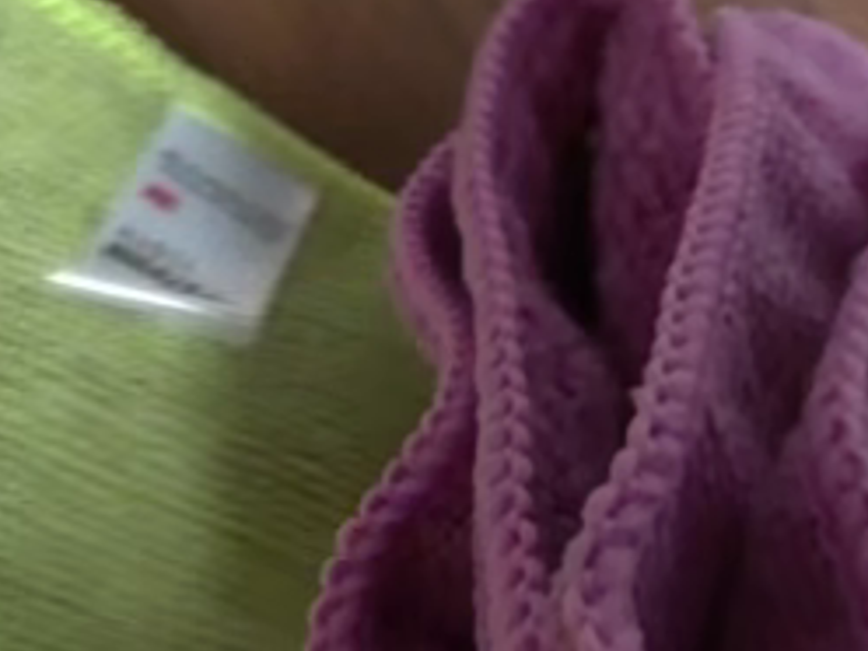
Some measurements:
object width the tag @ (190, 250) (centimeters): 2.8
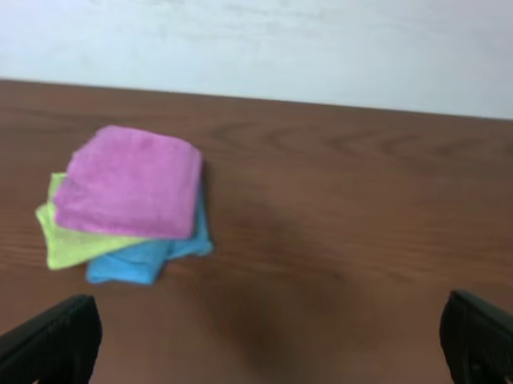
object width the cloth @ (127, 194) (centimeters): 14.6
